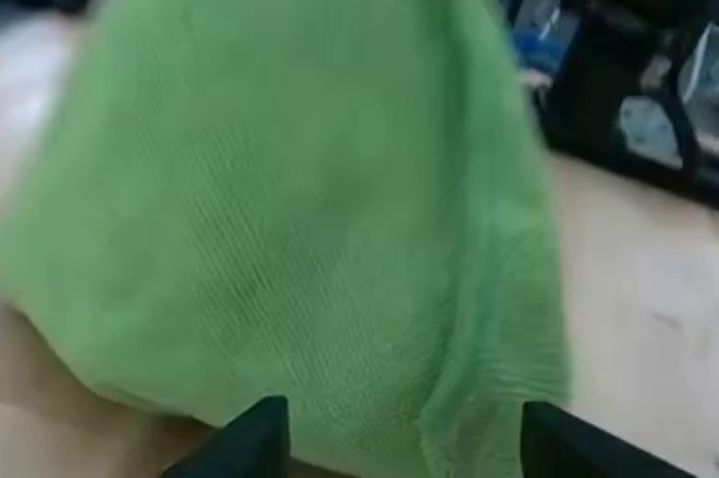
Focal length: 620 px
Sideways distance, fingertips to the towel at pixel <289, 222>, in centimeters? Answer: left: 2.5
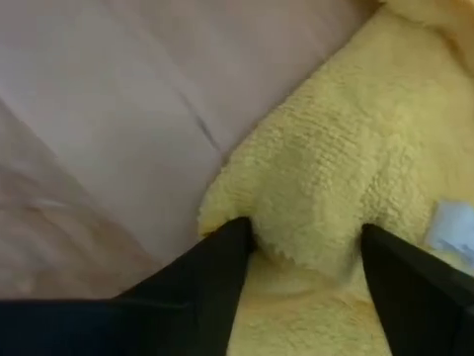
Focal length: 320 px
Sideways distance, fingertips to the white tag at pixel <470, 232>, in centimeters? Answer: right: 6.0
